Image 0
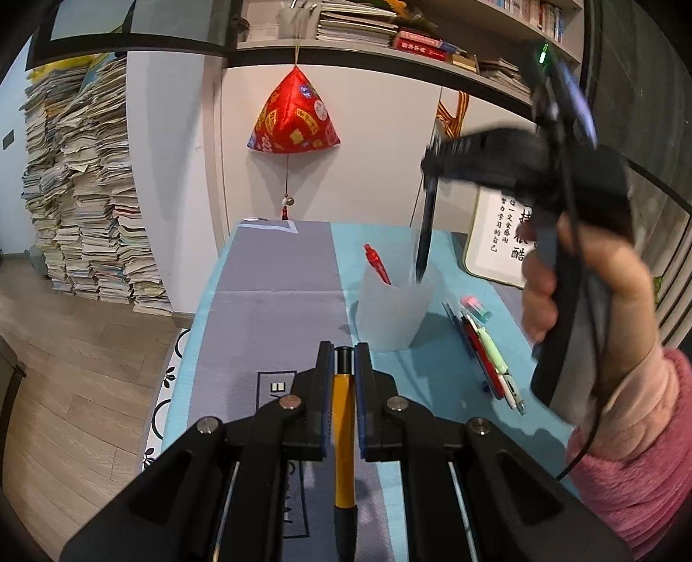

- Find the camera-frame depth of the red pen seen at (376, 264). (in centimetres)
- Around 21.8 centimetres.
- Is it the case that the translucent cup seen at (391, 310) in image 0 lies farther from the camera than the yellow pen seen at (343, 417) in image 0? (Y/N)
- Y.
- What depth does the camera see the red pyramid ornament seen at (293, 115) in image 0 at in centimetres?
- The depth is 40.5 centimetres.
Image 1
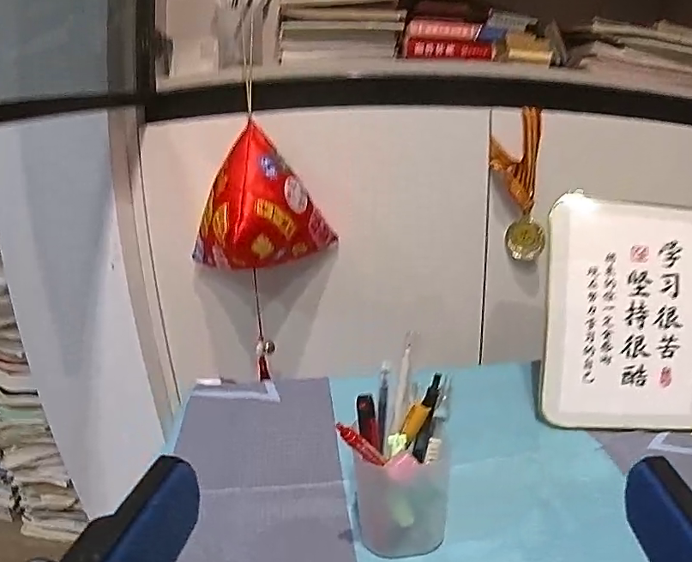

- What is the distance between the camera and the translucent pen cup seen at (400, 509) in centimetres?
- 33.6 centimetres from the camera.
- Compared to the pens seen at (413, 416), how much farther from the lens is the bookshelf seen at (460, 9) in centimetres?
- About 47.5 centimetres.
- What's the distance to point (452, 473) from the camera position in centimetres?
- It's about 44.0 centimetres away.
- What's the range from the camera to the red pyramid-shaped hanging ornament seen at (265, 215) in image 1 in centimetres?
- It's about 62.5 centimetres away.
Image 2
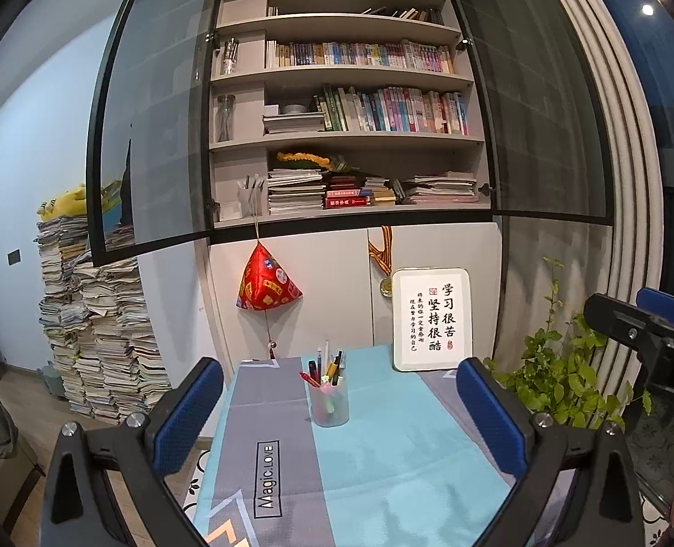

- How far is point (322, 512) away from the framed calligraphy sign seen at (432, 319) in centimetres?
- It comes to 47.0 centimetres.
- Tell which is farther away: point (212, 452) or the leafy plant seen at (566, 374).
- My answer is the leafy plant seen at (566, 374).
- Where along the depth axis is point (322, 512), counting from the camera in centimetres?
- Its depth is about 26.9 centimetres.
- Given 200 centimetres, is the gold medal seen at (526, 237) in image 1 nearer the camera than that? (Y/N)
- Y.
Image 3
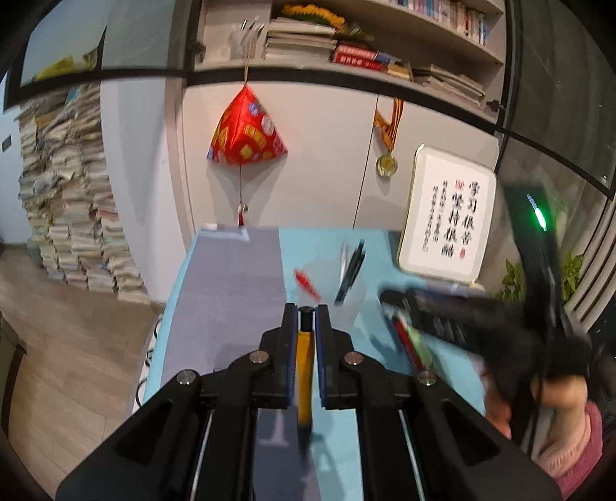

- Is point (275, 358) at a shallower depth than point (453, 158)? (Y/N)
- Y.
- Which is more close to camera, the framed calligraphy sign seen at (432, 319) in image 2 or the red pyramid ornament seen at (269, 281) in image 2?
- Closer: the framed calligraphy sign
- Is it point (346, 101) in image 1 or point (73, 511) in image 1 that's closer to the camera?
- The closer one is point (346, 101) in image 1.
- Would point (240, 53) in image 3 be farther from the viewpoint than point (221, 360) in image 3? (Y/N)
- Y.
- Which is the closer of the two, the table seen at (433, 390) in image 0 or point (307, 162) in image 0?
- Closer: the table seen at (433, 390) in image 0
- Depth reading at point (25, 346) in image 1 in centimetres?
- Approximately 75.8 centimetres.
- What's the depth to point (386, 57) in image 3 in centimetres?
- Around 45.2 centimetres.
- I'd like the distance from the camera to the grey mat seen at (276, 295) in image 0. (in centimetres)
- It's roughly 32.6 centimetres from the lens.
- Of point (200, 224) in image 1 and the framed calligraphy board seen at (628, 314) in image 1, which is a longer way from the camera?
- The more distant is point (200, 224) in image 1.
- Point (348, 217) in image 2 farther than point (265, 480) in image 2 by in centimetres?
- Around 56.1 centimetres deeper.
